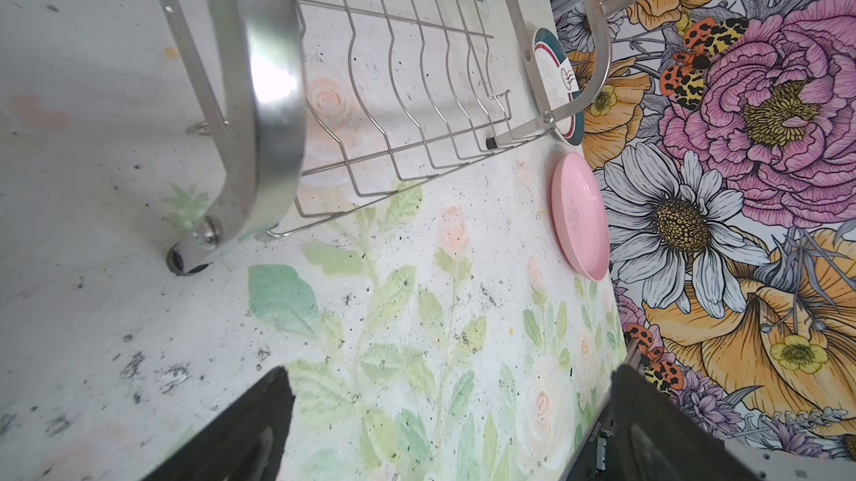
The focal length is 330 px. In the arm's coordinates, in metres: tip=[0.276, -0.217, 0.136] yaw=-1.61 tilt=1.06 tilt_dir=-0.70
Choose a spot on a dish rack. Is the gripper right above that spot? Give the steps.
Dish rack: pixel (350, 59)
Where the gripper would land: (276, 348)
Gap right in the image ≈ 0.027 m
Gap up in the image ≈ 0.195 m
Image right, in the arm's axes = (cos(yaw), sin(yaw)) = (cos(-1.61), sin(-1.61)) = (-0.039, -0.999)
Image up, in the arm's axes = (-sin(yaw), cos(yaw)) = (0.999, -0.039)
Move = gap right · image right + gap up · image up = 0.027 · (-0.039, -0.999) + 0.195 · (0.999, -0.039) = (0.194, -0.035) m
Goal = tip + move = (0.276, -0.217) + (0.194, -0.035) = (0.470, -0.252) m
Distance to move = √(0.194² + (-0.035)²) = 0.197 m
Lined up (within 0.02 m)? 0.197 ≥ 0.02, so no
